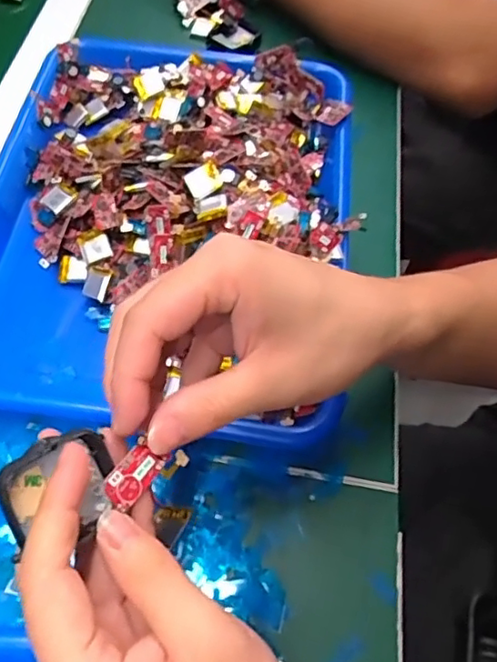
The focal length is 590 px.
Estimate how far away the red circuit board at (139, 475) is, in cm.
22.7
